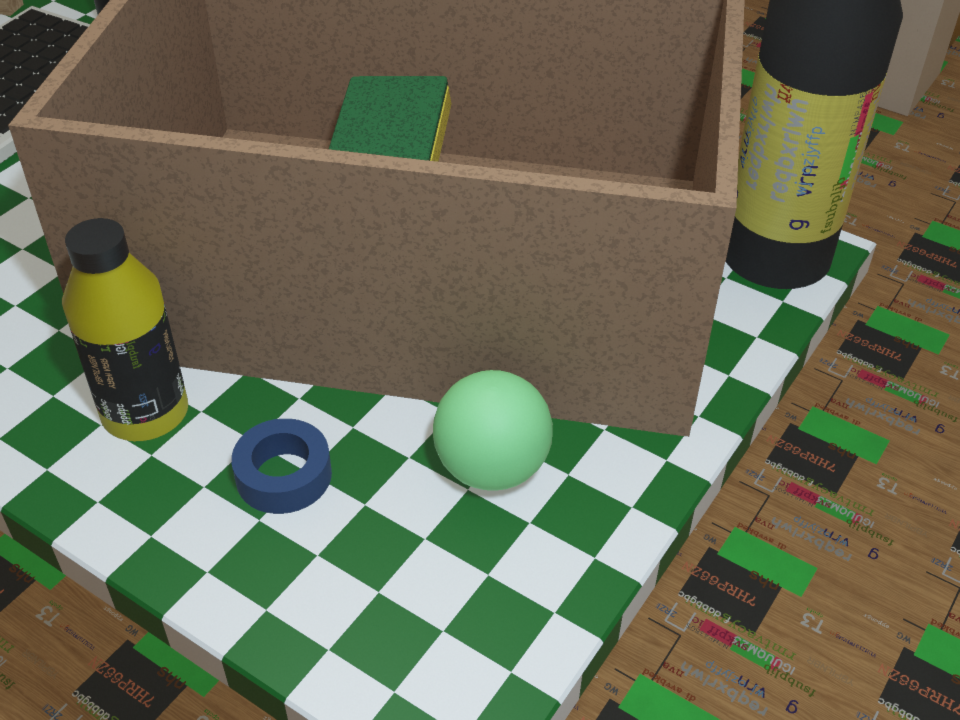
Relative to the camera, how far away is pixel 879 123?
86.40 inches

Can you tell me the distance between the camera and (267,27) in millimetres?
838

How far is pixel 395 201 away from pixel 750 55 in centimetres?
192.5

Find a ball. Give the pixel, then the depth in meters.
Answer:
(492, 430), 0.618 meters

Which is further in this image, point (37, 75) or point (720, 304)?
point (37, 75)

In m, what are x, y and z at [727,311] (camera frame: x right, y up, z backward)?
(0.163, 0.032, -0.771)

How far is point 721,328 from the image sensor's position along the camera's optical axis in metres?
0.76

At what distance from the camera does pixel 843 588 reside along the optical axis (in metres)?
1.47

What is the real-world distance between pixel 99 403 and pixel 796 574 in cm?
104.8

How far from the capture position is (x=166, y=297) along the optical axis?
27.13 inches

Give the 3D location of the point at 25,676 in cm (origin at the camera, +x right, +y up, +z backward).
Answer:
(-53.3, -37.1, -137.3)

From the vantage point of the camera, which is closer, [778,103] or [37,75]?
[778,103]

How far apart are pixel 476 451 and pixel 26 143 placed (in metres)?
0.29

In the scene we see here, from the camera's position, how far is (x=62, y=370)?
28.67 inches

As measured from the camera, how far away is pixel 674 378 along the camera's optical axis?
66.2 centimetres

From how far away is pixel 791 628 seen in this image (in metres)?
1.43

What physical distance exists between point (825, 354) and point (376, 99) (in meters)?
1.16
